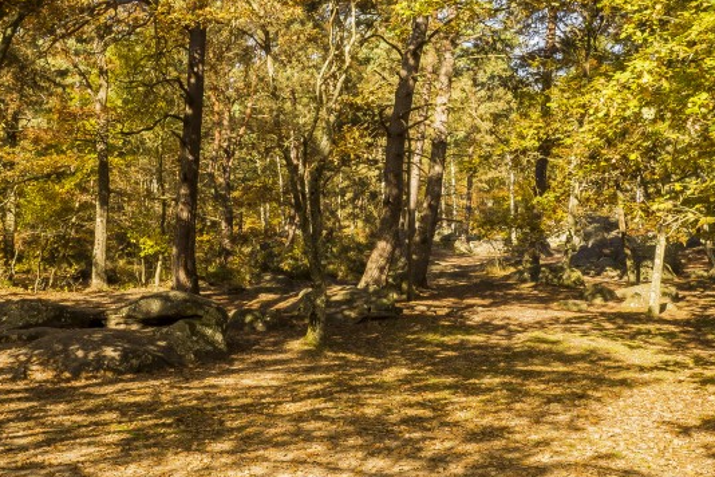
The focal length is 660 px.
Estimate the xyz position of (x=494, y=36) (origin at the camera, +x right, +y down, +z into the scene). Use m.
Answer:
(4.42, -6.59, 21.32)

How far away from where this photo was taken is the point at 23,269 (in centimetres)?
2440

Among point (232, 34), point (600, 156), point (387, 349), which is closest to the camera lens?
point (600, 156)

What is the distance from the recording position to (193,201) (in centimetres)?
1812

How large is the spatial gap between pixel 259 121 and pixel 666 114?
2032 cm

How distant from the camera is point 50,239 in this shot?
81.8 ft

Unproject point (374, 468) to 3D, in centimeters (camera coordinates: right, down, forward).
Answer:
(15, 258, 789)

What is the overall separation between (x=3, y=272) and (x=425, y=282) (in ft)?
51.6

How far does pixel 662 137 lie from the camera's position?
1129 cm

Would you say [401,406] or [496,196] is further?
[496,196]

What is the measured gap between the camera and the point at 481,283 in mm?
27678

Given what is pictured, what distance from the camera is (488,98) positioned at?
41606 millimetres

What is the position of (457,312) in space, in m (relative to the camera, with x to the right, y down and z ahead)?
(2.80, 2.07, 19.81)

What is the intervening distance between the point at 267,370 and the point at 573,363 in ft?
19.6

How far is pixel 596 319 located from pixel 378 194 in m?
21.6

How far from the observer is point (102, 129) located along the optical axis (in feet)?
69.7

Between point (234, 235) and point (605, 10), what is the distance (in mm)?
24909

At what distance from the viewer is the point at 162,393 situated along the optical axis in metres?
11.0

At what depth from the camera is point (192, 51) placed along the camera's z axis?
17.7 m

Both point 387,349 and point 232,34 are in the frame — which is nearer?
point 387,349

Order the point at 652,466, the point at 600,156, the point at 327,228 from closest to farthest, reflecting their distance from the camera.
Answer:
the point at 652,466 < the point at 600,156 < the point at 327,228

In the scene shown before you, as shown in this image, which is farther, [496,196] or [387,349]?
[496,196]

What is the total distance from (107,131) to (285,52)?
703 cm
